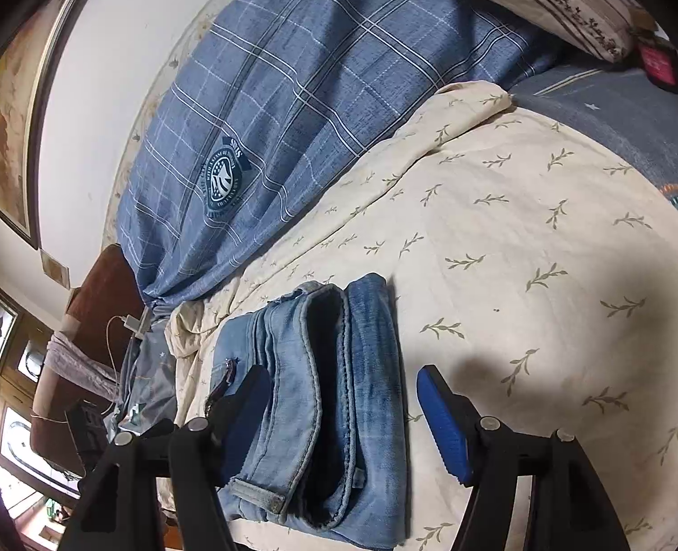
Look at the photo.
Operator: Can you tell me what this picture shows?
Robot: Your gripper is reaching over a bed or similar soft surface covered with a cream, leaf-patterned sheet, where a folded piece of denim lies near a blue plaid cloth with a round emblem.
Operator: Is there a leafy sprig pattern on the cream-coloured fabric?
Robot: Yes, the cream fabric is printed with small leafy sprigs.
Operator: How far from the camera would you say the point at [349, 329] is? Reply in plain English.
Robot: Looks like 0.186 metres.
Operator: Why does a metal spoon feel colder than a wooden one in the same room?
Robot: Metal conducts heat away from your hand faster than wood does, so it feels colder even at the same temperature.
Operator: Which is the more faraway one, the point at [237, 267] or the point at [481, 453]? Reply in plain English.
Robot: My answer is the point at [237, 267].
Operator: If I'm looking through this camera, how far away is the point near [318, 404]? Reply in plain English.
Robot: I'd say 0.162 metres.
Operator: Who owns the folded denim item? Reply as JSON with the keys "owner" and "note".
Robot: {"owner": null, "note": "I can't tell from the photo who owns it."}
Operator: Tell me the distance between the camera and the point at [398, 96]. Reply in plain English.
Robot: 0.319 metres from the camera.
